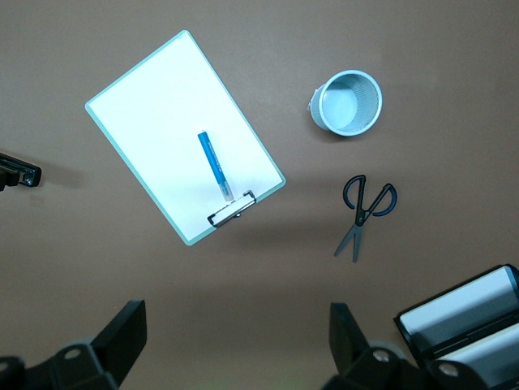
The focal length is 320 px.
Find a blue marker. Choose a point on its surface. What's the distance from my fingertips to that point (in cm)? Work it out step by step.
Where the fingertips would meet: at (240, 310), depth ≈ 16.4 cm
Blue marker: at (204, 138), depth ≈ 53.7 cm
Forward = object depth − fingertip depth = 53.7 − 16.4 = 37.3 cm
Right of the fingertips ≈ -8.6 cm
Down from the fingertips ≈ -15.9 cm
Straight-line distance = √(forward² + right² + down²) = √(37.3² + (-8.6)² + (-15.9)²) = 41.4 cm
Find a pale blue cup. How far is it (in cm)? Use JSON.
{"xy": [345, 107], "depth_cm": 52.9}
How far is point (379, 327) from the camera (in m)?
0.619
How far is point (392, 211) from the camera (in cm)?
57.3
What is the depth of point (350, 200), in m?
0.569
